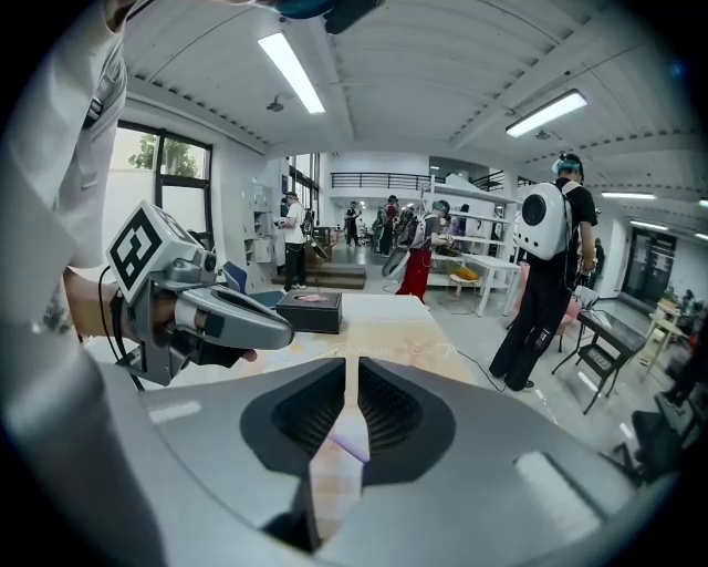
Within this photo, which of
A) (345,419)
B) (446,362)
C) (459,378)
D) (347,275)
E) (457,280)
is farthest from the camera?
(347,275)

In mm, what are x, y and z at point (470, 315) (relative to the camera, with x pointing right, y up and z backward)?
(1616, -517, -2017)

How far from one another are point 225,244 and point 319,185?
3.653 metres

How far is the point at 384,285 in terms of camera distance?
122.19 inches

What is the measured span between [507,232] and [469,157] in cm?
168.9

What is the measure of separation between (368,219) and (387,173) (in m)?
1.516

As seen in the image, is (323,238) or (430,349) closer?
(430,349)

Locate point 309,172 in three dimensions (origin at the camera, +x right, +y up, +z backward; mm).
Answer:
(-1466, 3467, -4883)

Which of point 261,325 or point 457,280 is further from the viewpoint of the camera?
point 457,280

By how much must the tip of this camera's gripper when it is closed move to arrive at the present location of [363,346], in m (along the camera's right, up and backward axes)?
(0.035, -0.148, -0.366)

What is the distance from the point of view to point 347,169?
15.136ft

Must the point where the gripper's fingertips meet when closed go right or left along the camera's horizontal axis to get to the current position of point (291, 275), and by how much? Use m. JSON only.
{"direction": "left", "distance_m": 1.030}

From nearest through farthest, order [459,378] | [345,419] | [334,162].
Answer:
[345,419]
[459,378]
[334,162]

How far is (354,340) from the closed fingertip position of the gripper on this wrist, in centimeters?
41.4

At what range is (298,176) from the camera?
4.564 meters

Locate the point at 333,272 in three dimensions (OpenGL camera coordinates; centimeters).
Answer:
(-40.2, 9.5, -328.9)

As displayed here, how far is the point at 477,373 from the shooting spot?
1143mm

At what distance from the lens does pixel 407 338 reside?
0.503 meters

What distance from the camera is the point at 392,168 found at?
4435 mm

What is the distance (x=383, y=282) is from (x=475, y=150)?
3.369 meters

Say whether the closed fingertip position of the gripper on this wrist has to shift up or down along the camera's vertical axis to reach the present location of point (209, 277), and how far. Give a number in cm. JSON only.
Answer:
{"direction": "up", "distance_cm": 5.3}

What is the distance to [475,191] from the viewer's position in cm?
234.7

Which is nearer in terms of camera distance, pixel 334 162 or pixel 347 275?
pixel 347 275

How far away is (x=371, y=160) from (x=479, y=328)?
4.985 m

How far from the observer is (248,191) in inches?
88.41

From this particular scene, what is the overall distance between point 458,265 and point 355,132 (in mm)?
3054

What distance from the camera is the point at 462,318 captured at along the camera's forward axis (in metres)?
1.960
